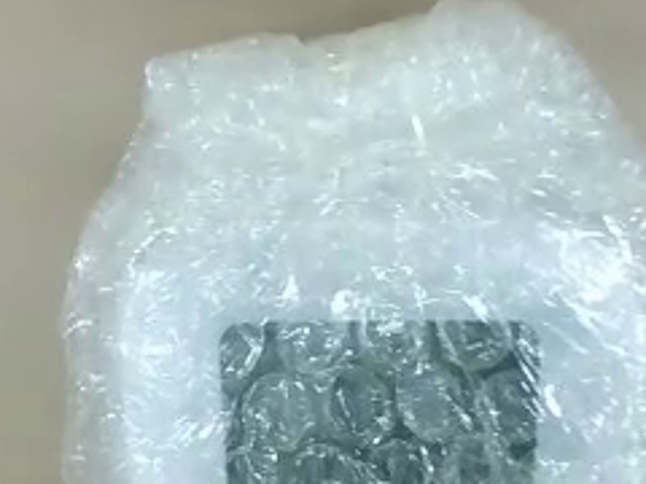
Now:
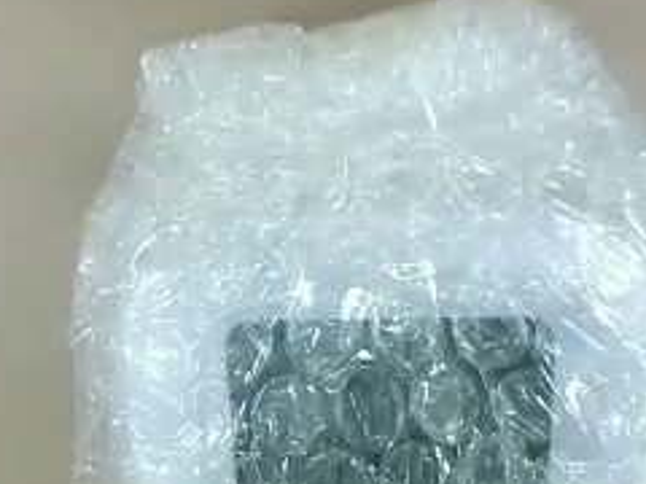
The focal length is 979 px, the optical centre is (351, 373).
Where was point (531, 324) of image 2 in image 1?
[515, 326]
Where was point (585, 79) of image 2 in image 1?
[576, 91]
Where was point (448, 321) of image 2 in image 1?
[433, 323]
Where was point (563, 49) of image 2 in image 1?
[554, 62]
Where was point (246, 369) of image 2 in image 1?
[238, 366]
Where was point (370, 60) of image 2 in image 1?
[361, 63]
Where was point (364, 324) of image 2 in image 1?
[352, 324]
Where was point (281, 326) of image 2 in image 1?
[271, 326]
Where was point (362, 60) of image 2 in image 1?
[353, 63]
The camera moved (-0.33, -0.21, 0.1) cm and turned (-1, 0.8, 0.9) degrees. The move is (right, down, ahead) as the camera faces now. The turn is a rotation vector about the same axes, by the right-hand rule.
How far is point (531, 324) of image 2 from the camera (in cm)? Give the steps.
Match in image 1: (515, 326)
Lens distortion: small
Corrected for the turn = (515, 326) rotated by (1, -0.8, -0.9) degrees = (500, 307)
Parallax in x = 500 - 531 = -31 px
Pixels from centre = 500 - 351 = 149 px
Depth = (focal length * move right - pixels from centre * move ahead) / parallax = (979 * (-0.33) - 149 * 0.1) / (-31) = (-323.07 - 14.9) / (-31) = -337.97 / (-31) = 10.9 cm
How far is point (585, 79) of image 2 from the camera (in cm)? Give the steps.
Match in image 1: (576, 91)
Lens distortion: too large to triangulate
Depth ~ 11.3 cm
